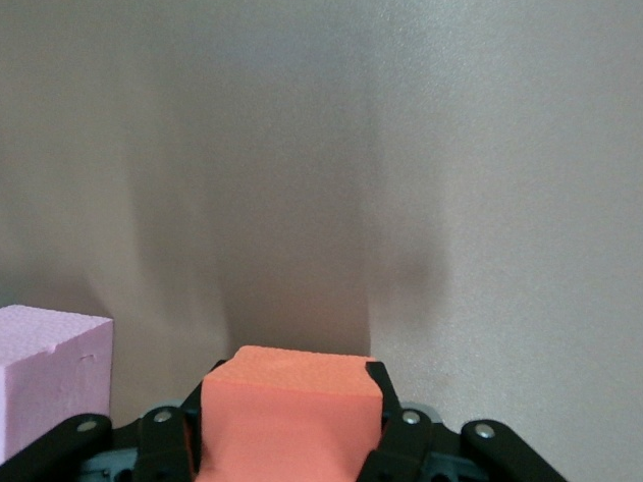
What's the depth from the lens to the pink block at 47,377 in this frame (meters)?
Roughly 0.165 meters.

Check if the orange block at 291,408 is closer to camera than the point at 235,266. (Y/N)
Y.

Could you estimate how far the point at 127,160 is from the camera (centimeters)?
Roughly 19.3 centimeters.

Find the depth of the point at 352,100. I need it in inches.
Roughly 6.9 inches.

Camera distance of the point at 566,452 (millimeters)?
Roughly 172 millimeters.

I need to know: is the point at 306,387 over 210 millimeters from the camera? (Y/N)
N.

